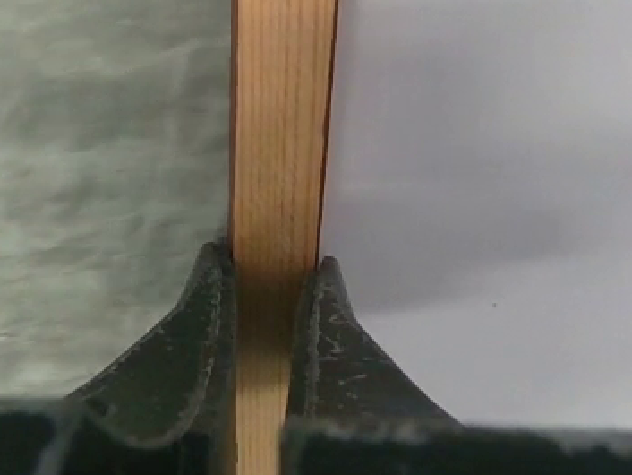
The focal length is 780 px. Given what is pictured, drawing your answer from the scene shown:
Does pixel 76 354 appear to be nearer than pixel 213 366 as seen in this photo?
No

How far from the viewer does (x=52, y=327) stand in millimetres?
158

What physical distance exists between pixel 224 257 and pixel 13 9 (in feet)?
0.18

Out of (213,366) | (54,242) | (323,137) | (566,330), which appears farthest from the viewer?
(566,330)

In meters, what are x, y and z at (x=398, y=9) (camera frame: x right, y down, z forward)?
(0.014, -0.040, 0.132)

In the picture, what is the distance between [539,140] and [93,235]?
0.09m

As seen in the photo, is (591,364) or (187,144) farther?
(591,364)

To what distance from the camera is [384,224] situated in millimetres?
155

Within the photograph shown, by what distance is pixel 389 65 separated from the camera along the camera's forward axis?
138 millimetres

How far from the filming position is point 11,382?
0.539ft

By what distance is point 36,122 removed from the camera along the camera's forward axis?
0.14 meters

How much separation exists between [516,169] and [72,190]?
0.09m

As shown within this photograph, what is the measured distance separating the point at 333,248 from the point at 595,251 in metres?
0.06

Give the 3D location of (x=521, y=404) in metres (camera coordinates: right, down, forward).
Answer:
(0.049, 0.039, 0.186)

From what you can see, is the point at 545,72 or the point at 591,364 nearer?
the point at 545,72

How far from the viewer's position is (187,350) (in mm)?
96

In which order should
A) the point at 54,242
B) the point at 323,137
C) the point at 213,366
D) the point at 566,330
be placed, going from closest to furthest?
the point at 213,366
the point at 323,137
the point at 54,242
the point at 566,330

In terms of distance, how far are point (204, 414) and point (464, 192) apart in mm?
91

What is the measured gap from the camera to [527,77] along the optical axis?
143mm

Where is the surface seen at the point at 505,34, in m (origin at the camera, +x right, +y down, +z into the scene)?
(0.035, -0.037, 0.138)

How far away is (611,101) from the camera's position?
14.9 cm

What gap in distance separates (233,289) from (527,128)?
0.219 ft

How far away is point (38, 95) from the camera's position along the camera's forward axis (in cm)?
13.3
